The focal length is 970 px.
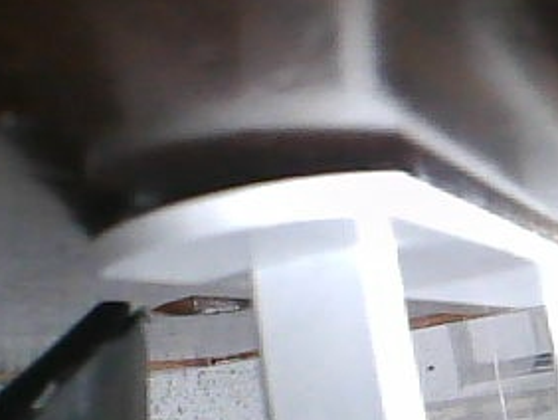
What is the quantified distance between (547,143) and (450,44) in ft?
0.111

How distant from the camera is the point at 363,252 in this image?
96 millimetres

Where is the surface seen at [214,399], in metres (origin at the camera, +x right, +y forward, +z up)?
(-0.025, 0.411, -0.075)

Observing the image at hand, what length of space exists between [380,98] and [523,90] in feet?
0.038

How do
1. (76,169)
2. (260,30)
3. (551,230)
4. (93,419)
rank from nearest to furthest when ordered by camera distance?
1. (260,30)
2. (76,169)
3. (93,419)
4. (551,230)

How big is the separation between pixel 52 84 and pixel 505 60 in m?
0.029

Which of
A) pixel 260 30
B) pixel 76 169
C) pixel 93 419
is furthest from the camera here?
pixel 93 419

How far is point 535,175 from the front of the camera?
103mm

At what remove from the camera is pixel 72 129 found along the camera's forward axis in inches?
2.62

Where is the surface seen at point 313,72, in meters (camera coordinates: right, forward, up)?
(0.002, 0.061, 0.009)

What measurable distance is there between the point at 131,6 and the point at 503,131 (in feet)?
0.140

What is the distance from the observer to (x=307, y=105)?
2.67 inches

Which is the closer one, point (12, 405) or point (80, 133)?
point (80, 133)

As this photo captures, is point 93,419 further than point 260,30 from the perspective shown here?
Yes

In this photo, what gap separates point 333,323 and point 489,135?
1.02 inches

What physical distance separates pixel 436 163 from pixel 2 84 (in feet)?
0.147

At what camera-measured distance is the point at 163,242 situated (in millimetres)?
84

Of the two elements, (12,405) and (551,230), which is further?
(551,230)

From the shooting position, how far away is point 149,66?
5.7cm

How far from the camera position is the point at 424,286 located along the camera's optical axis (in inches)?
5.53

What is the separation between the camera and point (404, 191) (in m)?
0.087

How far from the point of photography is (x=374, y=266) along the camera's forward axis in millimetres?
97

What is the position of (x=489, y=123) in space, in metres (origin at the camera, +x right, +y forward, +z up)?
(0.017, 0.079, 0.007)
